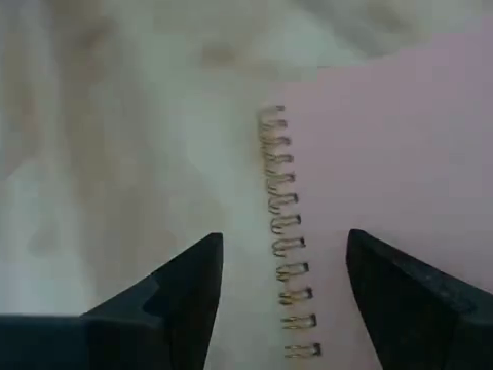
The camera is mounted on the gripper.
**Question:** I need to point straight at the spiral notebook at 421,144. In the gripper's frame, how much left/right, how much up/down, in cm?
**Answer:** Right by 5.2 cm, up by 2.7 cm

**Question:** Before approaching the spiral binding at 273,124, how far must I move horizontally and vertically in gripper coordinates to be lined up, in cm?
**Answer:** Left by 0.2 cm, up by 2.8 cm

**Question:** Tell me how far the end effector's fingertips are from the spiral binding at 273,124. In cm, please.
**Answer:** Around 6.7 cm

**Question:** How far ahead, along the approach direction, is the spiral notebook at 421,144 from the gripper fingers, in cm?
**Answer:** Around 2.7 cm

